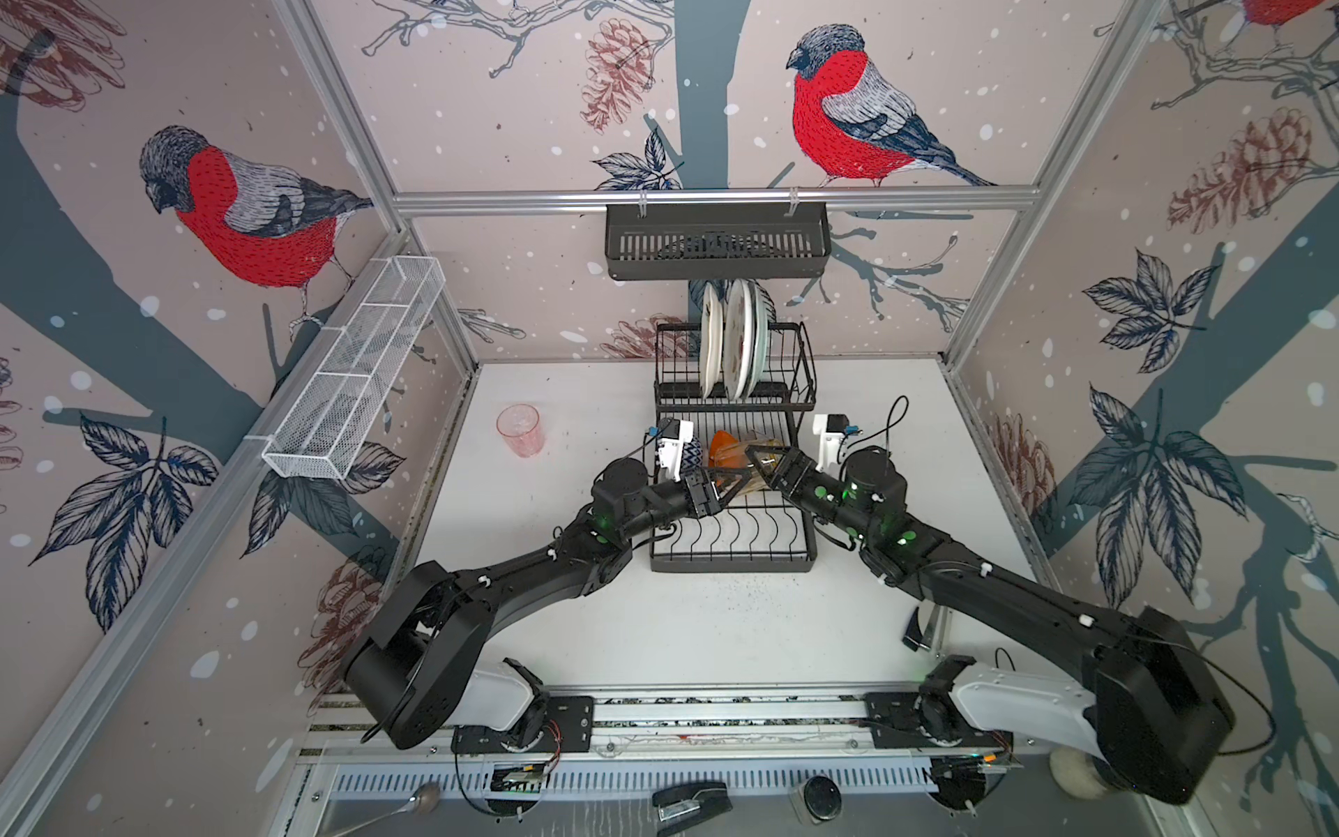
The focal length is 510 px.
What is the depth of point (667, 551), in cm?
90.5
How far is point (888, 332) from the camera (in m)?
1.221
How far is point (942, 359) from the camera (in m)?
1.260
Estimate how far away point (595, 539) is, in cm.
65.5
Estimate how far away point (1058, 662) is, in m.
0.470
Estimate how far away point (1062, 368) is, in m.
0.889
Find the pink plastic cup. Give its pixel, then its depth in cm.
(523, 425), 103.1 cm
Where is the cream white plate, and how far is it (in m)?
(711, 318), 0.762 m
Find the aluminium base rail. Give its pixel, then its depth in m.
(782, 736), 0.738 m
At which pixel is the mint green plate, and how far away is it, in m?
(751, 310), 0.767 m
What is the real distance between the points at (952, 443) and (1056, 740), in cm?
65.8
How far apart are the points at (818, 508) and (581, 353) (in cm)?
77.2
